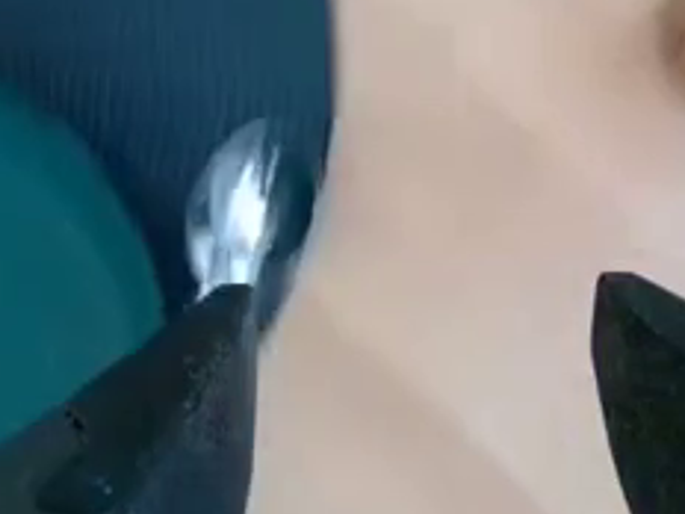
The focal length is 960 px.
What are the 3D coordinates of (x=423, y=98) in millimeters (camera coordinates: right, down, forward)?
(28, -55, 327)

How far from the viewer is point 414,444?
34.5 centimetres

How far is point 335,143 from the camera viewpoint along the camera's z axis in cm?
32.9

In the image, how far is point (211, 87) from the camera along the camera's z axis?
0.326 meters

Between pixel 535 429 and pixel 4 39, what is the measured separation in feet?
0.756

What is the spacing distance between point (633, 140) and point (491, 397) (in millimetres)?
101

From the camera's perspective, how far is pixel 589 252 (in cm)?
33.3

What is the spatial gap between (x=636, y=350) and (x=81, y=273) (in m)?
0.259

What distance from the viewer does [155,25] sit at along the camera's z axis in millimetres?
323

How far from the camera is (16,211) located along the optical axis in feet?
1.063

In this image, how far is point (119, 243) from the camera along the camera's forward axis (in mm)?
322

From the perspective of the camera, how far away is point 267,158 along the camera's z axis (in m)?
0.319

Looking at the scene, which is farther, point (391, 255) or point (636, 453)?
point (391, 255)

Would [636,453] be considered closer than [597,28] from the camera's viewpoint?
Yes

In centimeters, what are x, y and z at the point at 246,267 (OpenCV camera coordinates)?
(-3.2, 0.3, 32.2)

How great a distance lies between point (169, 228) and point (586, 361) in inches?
5.98

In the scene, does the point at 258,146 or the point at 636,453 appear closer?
the point at 636,453

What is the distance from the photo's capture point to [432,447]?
0.345 meters

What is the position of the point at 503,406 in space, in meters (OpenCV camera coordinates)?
(0.056, 0.052, 0.342)

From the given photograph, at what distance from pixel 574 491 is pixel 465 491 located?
0.038 metres
